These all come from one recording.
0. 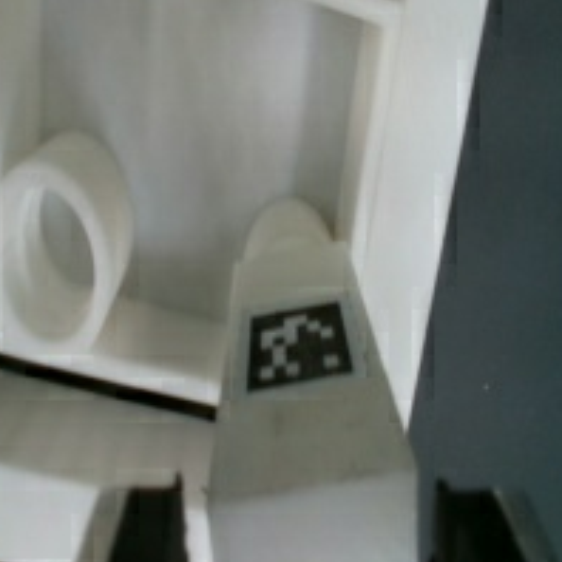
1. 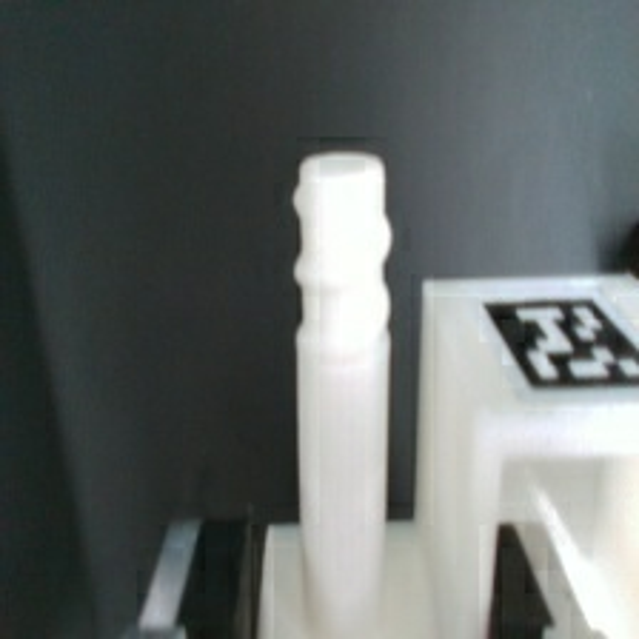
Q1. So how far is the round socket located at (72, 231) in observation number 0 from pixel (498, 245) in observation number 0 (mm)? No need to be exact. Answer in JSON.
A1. {"estimate_mm": 144}

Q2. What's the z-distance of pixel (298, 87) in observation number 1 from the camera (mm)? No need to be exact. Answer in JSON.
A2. {"estimate_mm": 169}

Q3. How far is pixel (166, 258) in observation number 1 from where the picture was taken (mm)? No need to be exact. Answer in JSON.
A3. {"estimate_mm": 165}

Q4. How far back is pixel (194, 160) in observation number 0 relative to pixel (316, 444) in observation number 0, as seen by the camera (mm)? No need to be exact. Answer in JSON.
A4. {"estimate_mm": 71}

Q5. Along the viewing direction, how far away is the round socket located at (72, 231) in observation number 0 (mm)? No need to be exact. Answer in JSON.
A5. {"estimate_mm": 146}

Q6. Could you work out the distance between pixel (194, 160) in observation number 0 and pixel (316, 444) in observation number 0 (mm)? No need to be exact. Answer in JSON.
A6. {"estimate_mm": 87}

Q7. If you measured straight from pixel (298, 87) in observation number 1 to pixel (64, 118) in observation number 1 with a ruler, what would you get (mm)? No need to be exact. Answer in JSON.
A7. {"estimate_mm": 86}

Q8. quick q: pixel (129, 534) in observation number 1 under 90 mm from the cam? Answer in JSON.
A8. {"estimate": false}

